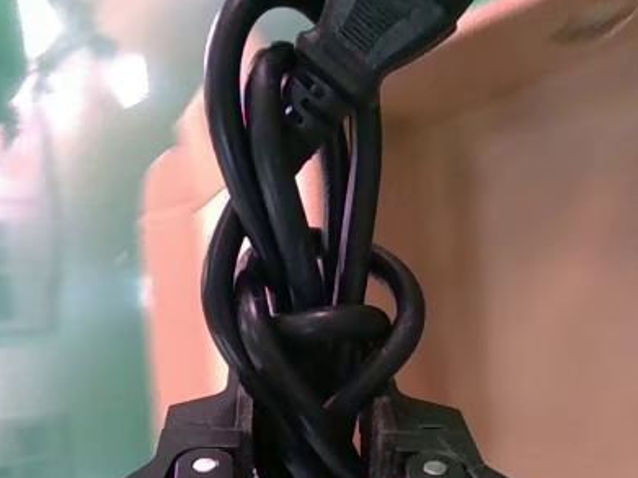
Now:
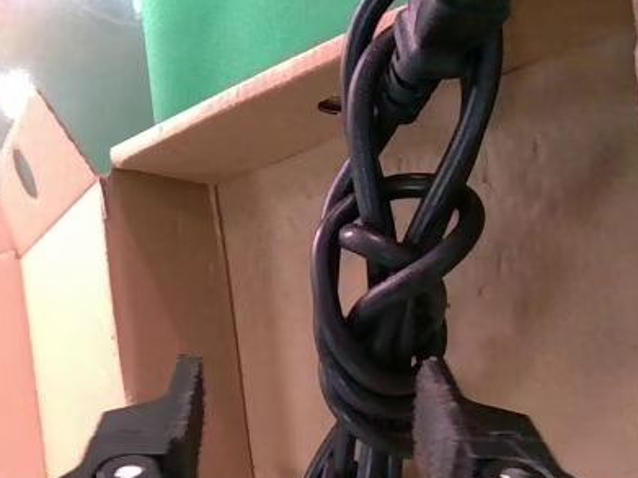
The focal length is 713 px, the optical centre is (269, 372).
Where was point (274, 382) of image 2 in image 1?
[479, 307]
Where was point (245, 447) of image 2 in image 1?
[441, 376]
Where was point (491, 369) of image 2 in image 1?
out of view
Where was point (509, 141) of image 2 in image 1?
out of view
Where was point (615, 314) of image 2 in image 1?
out of view
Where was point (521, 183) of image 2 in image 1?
out of view
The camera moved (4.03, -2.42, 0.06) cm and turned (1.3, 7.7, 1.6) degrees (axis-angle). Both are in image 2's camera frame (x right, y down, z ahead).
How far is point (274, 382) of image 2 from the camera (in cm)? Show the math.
Match in image 1: (479, 307)
Lens distortion: small
With the camera's turn undone = (479, 307) rotated by (-1.3, -7.7, -1.6) degrees = (376, 321)
Shift in x = 376 - 274 = 102 px
Pixels from centre = 376 - 269 = 107 px
Depth = (focal length × move right - pixels from centre × move ahead) / shift = (713 × 4.03 - 107 × 0.06) / 102 = (2873.39 - 6.42) / 102 = 2866.97 / 102 = 28.1 cm
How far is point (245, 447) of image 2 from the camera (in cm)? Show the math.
Match in image 1: (441, 376)
Lens distortion: small
With the camera's turn undone = (441, 376) rotated by (-1.3, -7.7, -1.6) degrees = (343, 389)
Shift in x = 343 - 245 = 98 px
Pixels from centre = 343 - 269 = 74 px
Depth = (focal length × move right - pixels from centre × move ahead) / shift = (713 × 4.03 - 74 × 0.06) / 98 = (2873.39 - 4.44) / 98 = 2868.95 / 98 = 29.3 cm
